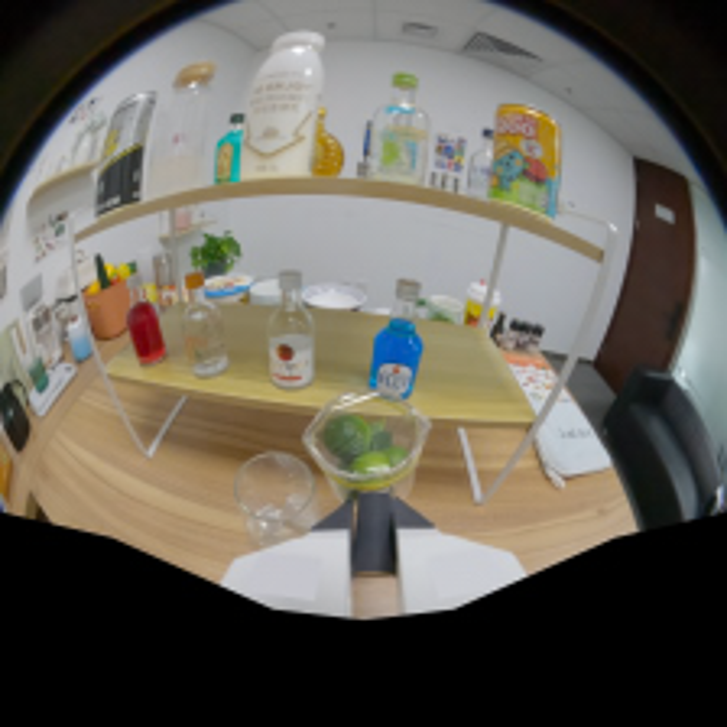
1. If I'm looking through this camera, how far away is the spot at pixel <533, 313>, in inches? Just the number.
81.7
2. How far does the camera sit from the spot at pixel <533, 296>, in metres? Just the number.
1.996
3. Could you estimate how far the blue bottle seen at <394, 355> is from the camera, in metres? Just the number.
0.217
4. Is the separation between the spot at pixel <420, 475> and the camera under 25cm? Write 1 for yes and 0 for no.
0
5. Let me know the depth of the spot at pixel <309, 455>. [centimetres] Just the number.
37.1
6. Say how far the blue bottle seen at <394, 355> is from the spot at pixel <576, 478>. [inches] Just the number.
16.2
